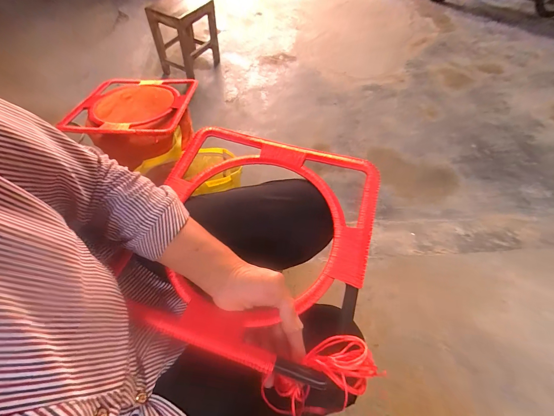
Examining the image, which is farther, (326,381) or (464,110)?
(464,110)

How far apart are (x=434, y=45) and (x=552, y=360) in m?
1.83

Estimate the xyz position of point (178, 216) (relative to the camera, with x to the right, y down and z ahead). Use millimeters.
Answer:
(-130, 12, 325)

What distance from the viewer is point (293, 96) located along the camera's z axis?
4.291ft

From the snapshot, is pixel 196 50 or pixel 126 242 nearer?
pixel 126 242

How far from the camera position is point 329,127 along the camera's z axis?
4.078 feet

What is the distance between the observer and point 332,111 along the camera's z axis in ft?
4.17

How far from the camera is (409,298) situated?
0.77 meters

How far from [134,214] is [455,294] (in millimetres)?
919

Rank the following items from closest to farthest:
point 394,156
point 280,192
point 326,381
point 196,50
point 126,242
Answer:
point 326,381, point 126,242, point 280,192, point 394,156, point 196,50

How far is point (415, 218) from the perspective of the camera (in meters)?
0.97

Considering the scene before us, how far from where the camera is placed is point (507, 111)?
1.33 metres

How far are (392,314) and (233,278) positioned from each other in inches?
24.88

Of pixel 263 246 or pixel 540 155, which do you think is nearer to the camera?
pixel 263 246

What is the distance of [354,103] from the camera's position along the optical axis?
1308mm

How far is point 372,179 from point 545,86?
1.71 m

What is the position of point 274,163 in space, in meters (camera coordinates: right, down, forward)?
(-0.005, -0.078, 0.428)

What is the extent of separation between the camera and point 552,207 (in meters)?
1.04

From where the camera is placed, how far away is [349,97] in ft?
4.36

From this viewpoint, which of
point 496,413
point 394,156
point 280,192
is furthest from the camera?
point 394,156

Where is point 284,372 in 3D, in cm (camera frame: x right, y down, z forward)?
(0.8, 19.2, 28.8)

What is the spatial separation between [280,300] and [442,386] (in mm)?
664

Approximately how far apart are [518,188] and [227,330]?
4.464ft
